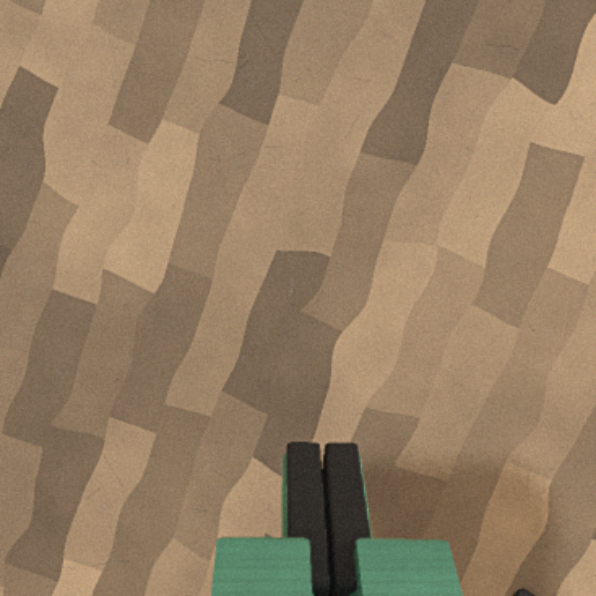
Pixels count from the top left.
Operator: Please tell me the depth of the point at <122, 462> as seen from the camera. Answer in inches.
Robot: 7.0
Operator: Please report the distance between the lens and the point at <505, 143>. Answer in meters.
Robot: 0.173
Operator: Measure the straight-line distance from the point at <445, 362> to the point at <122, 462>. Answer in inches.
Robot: 4.8
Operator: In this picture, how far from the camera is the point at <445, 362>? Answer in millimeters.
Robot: 174
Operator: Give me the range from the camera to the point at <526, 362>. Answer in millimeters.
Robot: 174
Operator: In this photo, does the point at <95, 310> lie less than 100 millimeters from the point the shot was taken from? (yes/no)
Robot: No.
